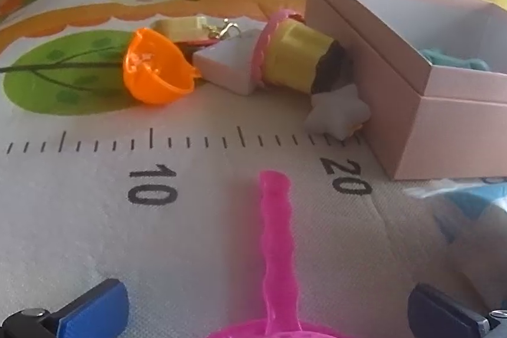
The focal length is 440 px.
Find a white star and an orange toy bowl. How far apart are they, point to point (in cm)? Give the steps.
White star: at (338, 115), depth ~ 24.8 cm
Orange toy bowl: at (152, 67), depth ~ 26.5 cm
Gap across the image ~ 11.7 cm
Depth gap = 26.5 - 24.8 = 1.7 cm
Distance = sqrt(gap across the image**2 + depth gap**2) = sqrt(11.7**2 + 1.7**2) = 11.8 cm
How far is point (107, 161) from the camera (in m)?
0.216
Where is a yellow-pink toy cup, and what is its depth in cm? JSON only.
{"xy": [295, 50], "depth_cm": 26.1}
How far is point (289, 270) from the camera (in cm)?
17.3
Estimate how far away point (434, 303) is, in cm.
11.7
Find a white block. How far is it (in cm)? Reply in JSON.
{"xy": [223, 64], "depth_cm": 28.3}
